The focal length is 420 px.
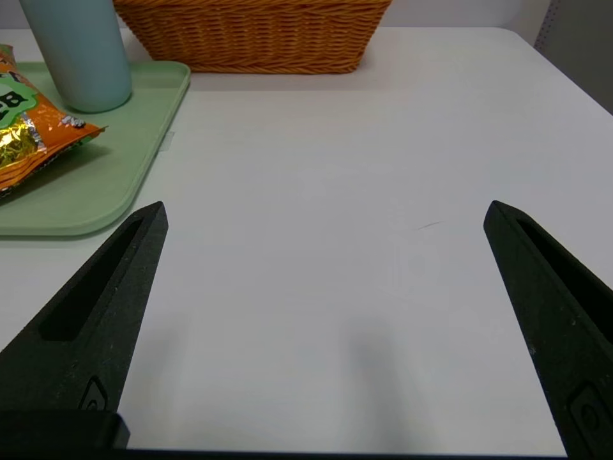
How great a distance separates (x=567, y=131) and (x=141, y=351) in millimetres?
379

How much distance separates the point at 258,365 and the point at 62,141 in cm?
22.4

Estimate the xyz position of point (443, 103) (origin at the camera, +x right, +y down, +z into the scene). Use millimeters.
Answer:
(131, -121, 403)

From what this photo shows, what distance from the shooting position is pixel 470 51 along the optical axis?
0.510m

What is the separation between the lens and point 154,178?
1.005ft

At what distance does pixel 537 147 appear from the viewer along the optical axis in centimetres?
34.7

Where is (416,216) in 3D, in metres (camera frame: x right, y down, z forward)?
(0.073, -0.009, 0.280)

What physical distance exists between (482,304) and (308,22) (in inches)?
12.25

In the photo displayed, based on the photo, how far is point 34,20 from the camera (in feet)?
1.044

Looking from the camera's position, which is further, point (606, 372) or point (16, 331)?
point (16, 331)

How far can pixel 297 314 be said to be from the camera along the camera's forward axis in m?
0.219

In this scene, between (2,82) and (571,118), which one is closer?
(2,82)

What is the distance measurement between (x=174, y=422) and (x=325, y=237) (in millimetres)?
136

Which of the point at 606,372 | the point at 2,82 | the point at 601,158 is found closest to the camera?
the point at 606,372

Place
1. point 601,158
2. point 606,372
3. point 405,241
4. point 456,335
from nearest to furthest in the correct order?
point 606,372
point 456,335
point 405,241
point 601,158

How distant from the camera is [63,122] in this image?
0.298 metres

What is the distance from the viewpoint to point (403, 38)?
540 millimetres

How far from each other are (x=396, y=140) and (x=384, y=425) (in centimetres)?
23.9

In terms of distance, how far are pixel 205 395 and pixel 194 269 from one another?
78mm

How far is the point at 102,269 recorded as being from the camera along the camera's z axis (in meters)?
0.090

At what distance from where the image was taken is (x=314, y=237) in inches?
10.32

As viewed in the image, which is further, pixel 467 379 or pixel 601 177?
pixel 601 177

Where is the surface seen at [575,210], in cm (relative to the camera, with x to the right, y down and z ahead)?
(18.2, -1.3, 28.7)
